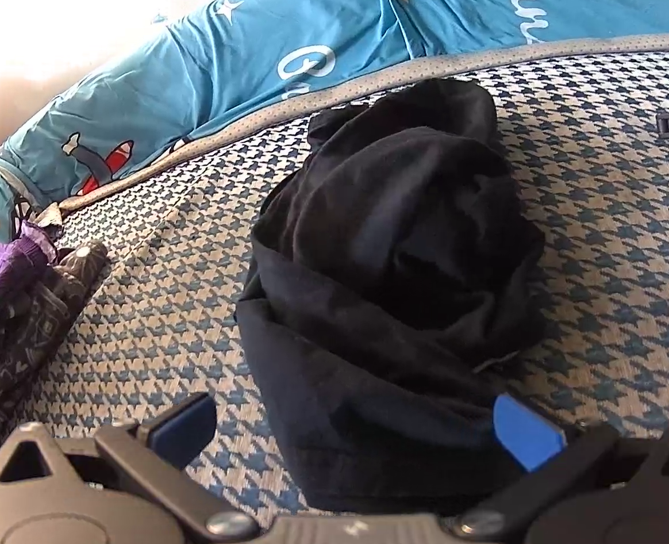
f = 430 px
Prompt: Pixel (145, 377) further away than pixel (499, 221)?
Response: yes

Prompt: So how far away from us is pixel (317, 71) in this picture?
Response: 49.0 centimetres

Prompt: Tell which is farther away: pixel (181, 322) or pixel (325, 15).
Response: pixel (325, 15)

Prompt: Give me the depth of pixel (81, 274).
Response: 40.6 centimetres

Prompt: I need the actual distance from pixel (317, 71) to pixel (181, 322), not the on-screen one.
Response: 34.4 centimetres

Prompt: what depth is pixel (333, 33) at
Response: 45.4 centimetres

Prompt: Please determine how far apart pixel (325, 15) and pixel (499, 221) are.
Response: 37.1 centimetres

